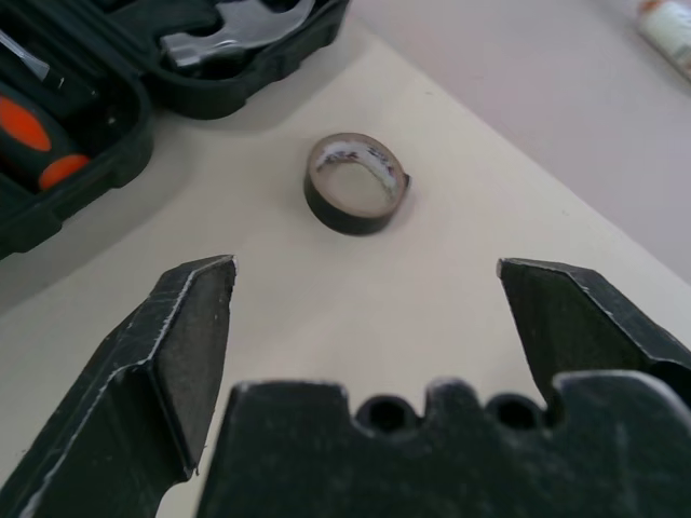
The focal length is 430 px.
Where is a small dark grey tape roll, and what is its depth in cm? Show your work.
Location: (343, 148)
Endpoints: (309, 162), (399, 206)
Apparent size = sqrt((399 - 309)^2 + (206 - 162)^2) = 100 px
Physical size ≈ 5.1 cm
Distance = focal length * physical size / apparent size = 430 * 5.1 / 100 = 21.9 cm
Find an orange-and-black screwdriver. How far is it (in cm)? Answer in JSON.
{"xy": [39, 151], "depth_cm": 17.3}
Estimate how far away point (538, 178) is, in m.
0.275
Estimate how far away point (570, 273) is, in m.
0.076
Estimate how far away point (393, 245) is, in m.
0.221
